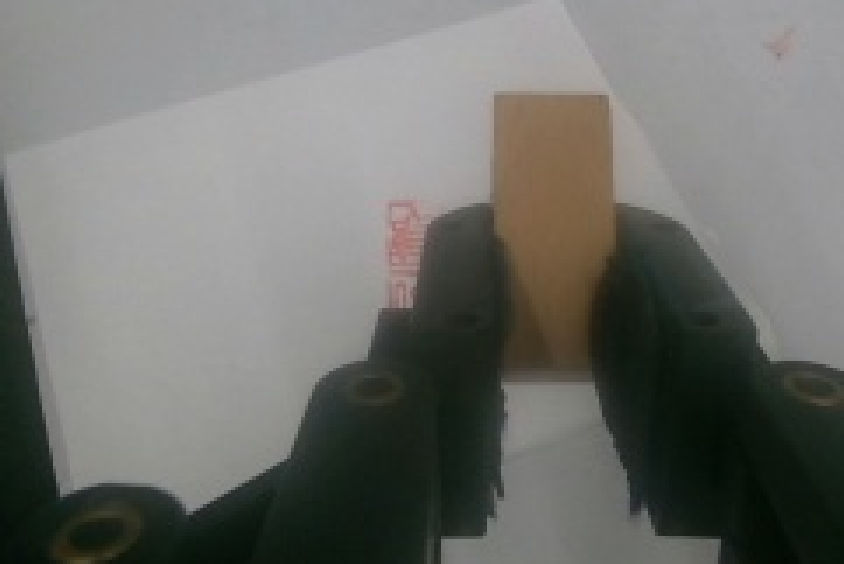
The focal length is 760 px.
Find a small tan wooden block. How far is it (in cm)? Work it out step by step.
Pixel: (551, 180)
Opposite edges: (553, 96), (553, 380)
Apparent size = 380 - 96 = 284 px
Physical size ≈ 3.6 cm
Distance from the camera = focal length × physical size / apparent size = 760 × 3.6 / 284 = 9.6 cm
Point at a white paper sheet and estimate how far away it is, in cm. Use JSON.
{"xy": [222, 303], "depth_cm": 16.8}
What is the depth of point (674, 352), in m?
0.08
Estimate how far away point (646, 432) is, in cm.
8.0
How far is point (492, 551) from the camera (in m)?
0.15
